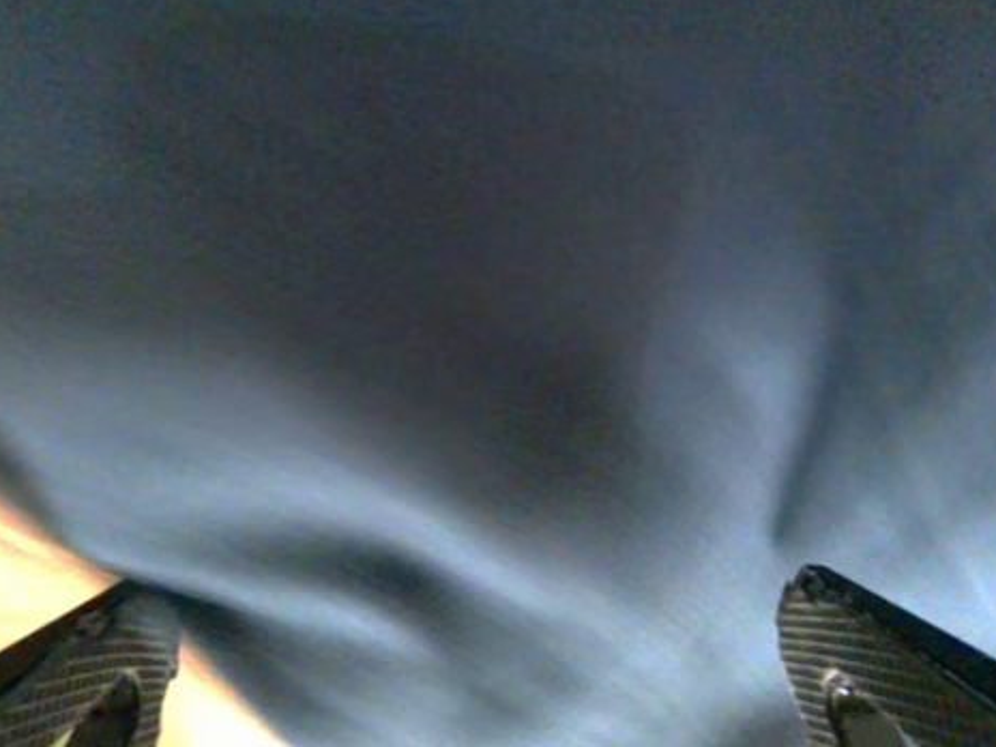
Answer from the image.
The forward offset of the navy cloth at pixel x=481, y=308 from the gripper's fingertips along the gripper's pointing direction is 1.5 inches.
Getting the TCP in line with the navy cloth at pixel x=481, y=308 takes 0.1 inches right and 1.1 inches up.
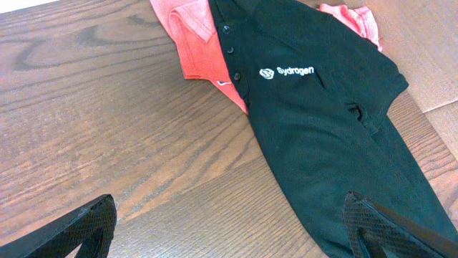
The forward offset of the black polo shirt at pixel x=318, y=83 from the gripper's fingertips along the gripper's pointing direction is 11.1 inches.
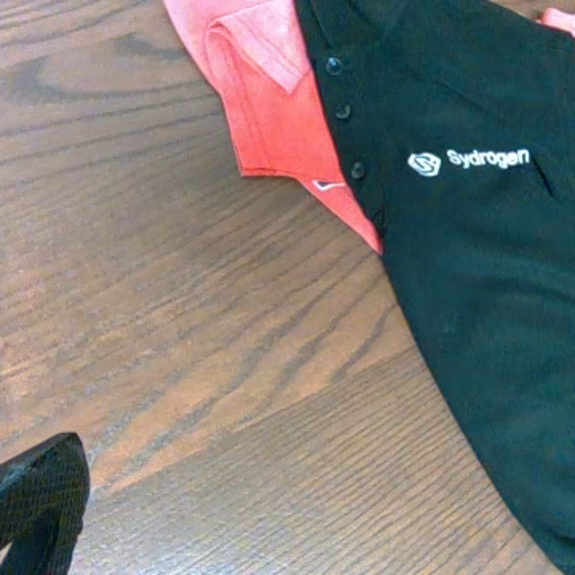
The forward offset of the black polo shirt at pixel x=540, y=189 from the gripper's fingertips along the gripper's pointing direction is 11.0 inches.
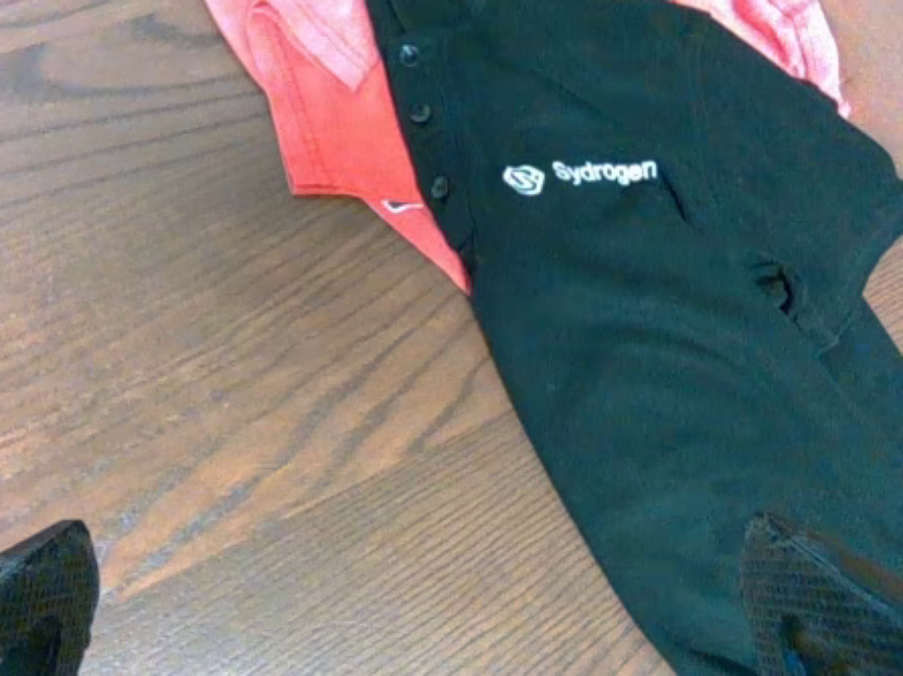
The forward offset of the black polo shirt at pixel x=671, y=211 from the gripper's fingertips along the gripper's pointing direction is 11.0 inches.
